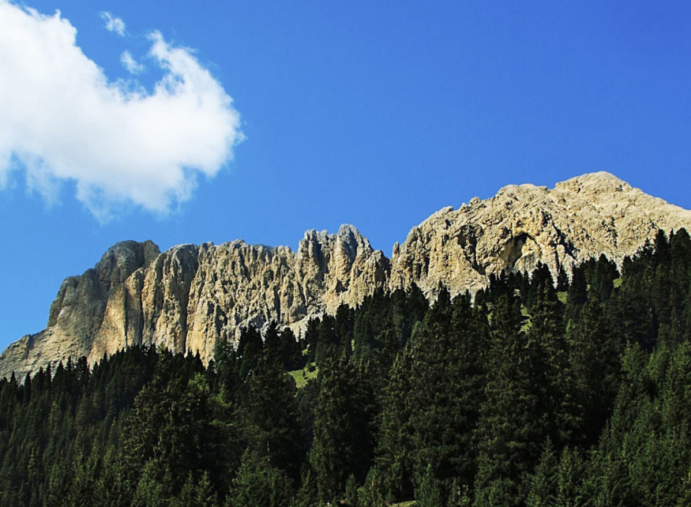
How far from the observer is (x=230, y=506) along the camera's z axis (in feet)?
250

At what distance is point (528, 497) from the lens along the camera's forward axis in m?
73.4

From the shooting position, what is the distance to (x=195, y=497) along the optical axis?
76035 millimetres

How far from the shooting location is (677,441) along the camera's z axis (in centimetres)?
7606

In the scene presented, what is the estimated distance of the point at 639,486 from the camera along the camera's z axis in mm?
71996

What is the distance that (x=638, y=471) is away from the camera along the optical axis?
240 ft

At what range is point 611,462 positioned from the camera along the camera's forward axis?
72007 millimetres
